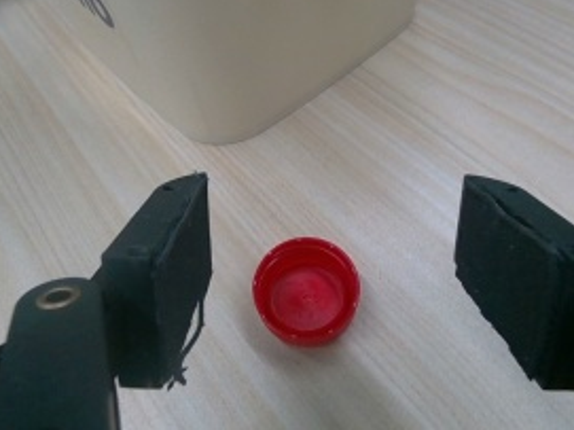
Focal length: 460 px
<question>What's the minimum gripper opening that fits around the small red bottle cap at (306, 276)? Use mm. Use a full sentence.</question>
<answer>For the small red bottle cap at (306, 276), the width is 33 mm.</answer>
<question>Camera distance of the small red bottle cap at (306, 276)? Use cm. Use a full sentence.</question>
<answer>The small red bottle cap at (306, 276) has a depth from the camera of 15.2 cm.</answer>
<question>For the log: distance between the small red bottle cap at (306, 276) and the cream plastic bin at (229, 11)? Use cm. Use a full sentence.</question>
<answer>Measured in 3D, the distance from the small red bottle cap at (306, 276) to the cream plastic bin at (229, 11) is 8.8 cm.</answer>
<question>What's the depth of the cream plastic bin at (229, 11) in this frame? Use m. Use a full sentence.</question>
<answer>From the viewpoint of this photo, the cream plastic bin at (229, 11) is 0.142 m away.</answer>
